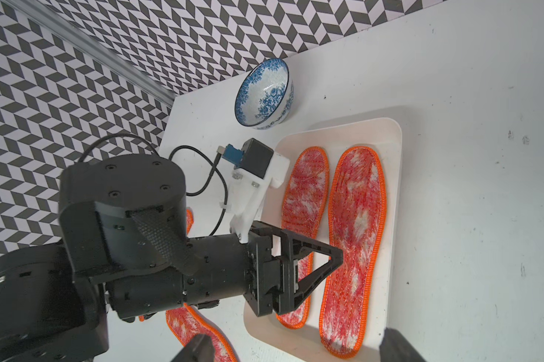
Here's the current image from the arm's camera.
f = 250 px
How far is the shallow white plastic tray at x=377, y=132 laterally from where the fingertips are (cm)?
Answer: 12.4cm right
How far in front of the end effector tip, along its axis, is the shallow white plastic tray at x=377, y=132 (cm)?
Answer: 25.4cm
According to the camera on the gripper, do we move up or down to point at the shallow white plastic tray at x=377, y=132?
Answer: Up
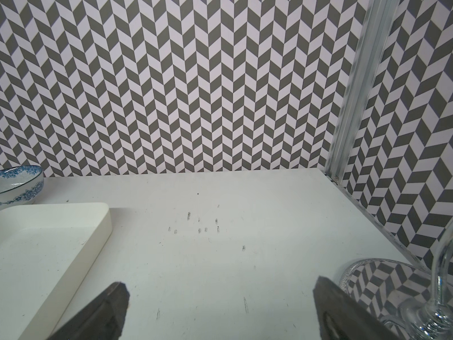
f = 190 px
How far is the shallow white plastic tray at x=1, y=282 laterally from where the fingertips are (cm)?
Answer: 27.6cm left
How far in front of the end effector tip, along its axis, is the shallow white plastic tray at x=1, y=282 (cm)?
Answer: 10.3cm
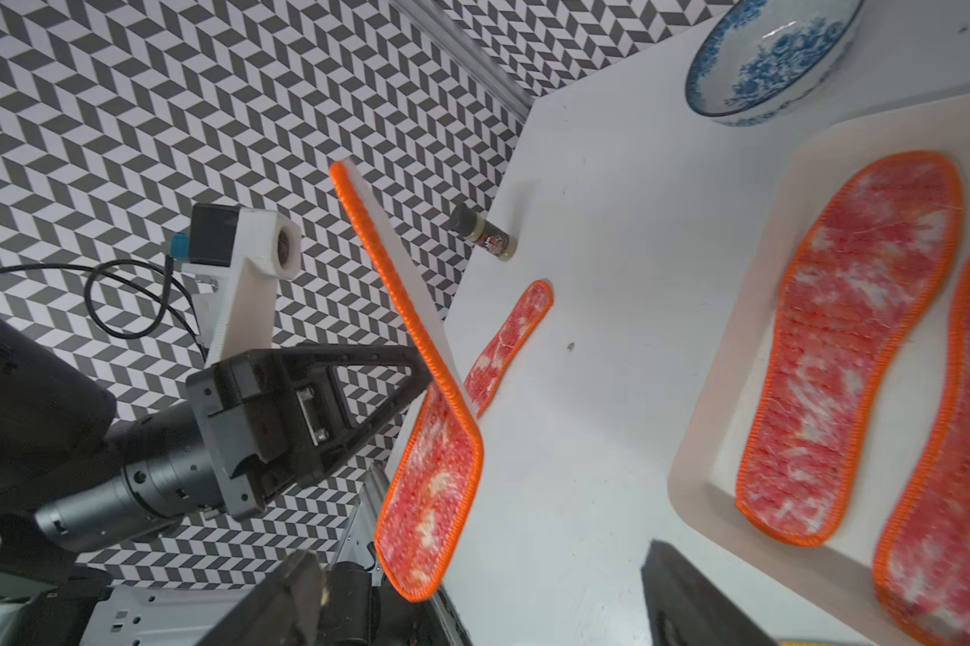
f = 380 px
How far is the shallow white plastic tray at x=829, y=572 laterally from where the fingertips are (cm)?
Answer: 21.1cm right
How far in front of the end effector tip, along its axis, is the shallow white plastic tray at x=829, y=572 (cm)?
Answer: 7.8cm
